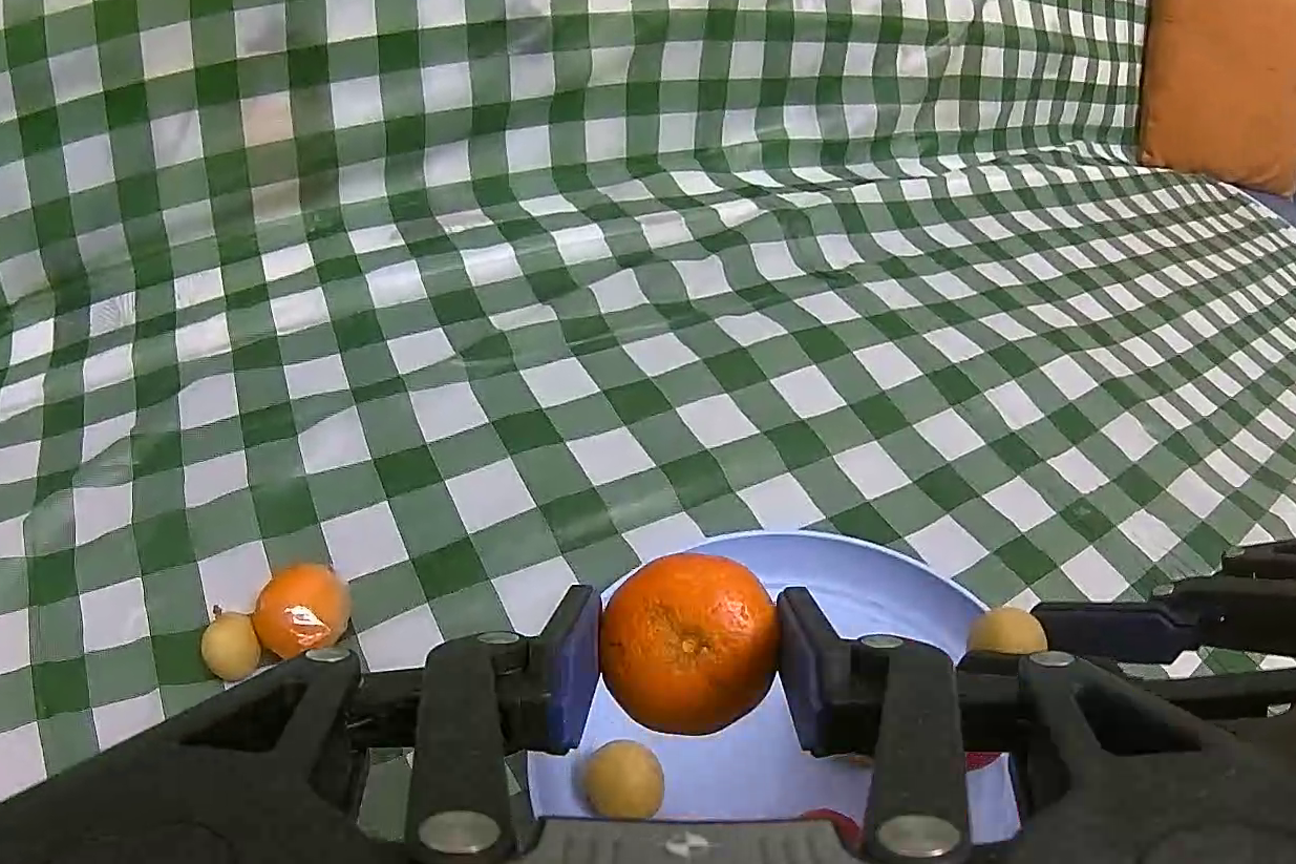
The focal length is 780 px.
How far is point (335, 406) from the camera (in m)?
0.365
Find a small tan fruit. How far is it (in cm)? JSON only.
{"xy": [229, 644], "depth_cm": 24.9}
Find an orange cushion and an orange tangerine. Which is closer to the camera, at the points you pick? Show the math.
Orange cushion: pixel (1225, 42), depth ≈ 84.0 cm
Orange tangerine: pixel (689, 644), depth ≈ 12.7 cm
Compare the depths: 12.7 < 84.0
Answer: orange tangerine
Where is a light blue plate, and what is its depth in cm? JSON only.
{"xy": [883, 587], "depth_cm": 31.9}
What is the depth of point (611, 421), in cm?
39.0
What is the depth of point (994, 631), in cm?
21.2
